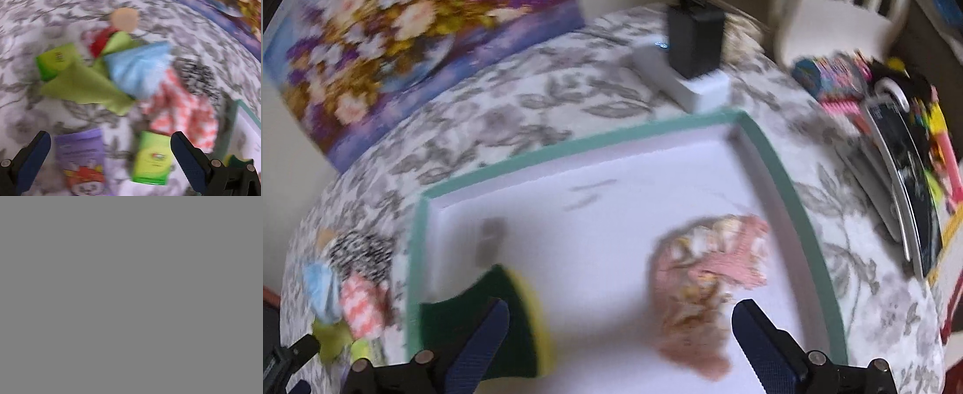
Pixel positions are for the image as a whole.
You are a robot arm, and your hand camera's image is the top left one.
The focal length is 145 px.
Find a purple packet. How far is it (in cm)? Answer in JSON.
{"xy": [85, 167], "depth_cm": 14.3}
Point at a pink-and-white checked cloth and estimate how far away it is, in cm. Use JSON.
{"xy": [183, 115], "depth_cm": 15.5}
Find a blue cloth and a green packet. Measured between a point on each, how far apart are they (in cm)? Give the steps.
Blue cloth: at (138, 70), depth ≈ 15.3 cm
Green packet: at (151, 157), depth ≈ 14.9 cm
Gap across the image ≈ 9.9 cm
Depth gap = 15.3 − 14.9 = 0.4 cm
Straight-line distance = √(gap across the image² + depth gap²) = √(9.9² + 0.4²) = 9.9 cm
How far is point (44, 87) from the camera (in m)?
0.176
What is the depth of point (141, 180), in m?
0.139
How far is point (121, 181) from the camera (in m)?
0.157
